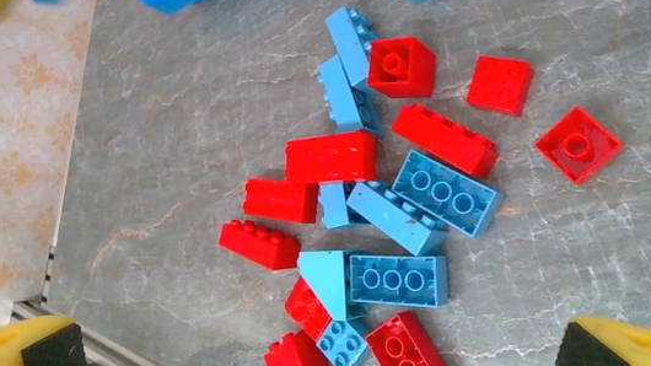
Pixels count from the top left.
If the light blue brick at (451, 197) stays put and the small red studded plastic brick at (576, 145) is nudged so they separate, which way is the small red studded plastic brick at (576, 145) nudged, right or left, as the camera sees it? right
After turning the image a quarter turn clockwise, would the light blue brick at (451, 197) sit above or below the small red studded plastic brick at (576, 145)? above
